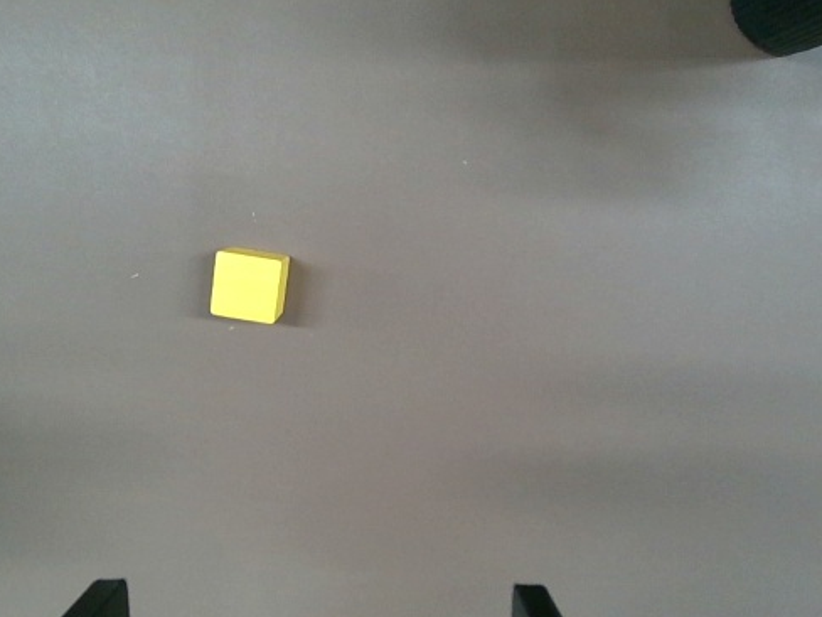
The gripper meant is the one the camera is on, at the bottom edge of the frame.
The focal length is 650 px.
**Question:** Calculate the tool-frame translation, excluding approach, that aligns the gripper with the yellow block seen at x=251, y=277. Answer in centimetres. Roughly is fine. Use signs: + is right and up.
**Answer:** [-7, 9]

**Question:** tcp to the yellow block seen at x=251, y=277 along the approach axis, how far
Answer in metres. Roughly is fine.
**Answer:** 0.34

